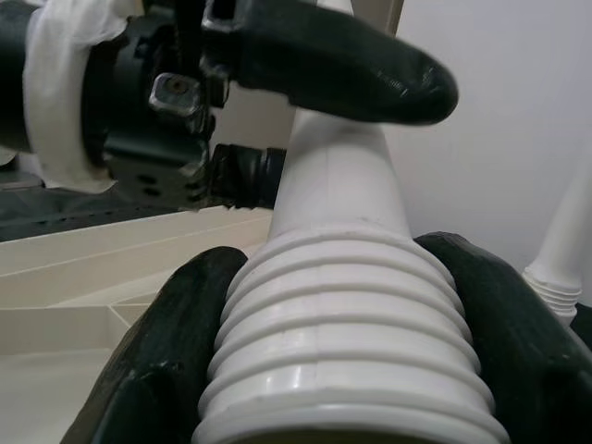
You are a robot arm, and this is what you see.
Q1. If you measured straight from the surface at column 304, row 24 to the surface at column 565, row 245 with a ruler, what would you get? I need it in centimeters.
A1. 43.6

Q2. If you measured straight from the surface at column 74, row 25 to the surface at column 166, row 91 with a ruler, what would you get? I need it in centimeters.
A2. 2.3

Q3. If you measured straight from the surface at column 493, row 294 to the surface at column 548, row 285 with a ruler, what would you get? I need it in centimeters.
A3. 43.0

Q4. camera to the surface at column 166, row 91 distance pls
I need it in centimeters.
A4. 9.4

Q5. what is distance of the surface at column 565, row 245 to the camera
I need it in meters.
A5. 0.399

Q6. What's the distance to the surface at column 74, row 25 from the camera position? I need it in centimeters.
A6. 8.5

